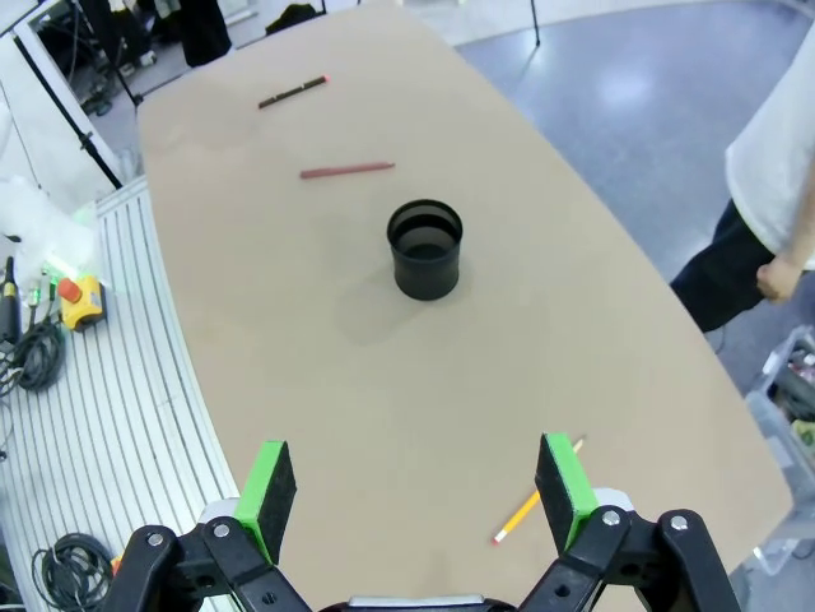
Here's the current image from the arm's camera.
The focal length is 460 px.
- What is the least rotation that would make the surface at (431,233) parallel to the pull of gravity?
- 6 degrees.
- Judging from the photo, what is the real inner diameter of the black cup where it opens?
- 7.8 cm.
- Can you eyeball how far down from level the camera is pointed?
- 65 degrees.
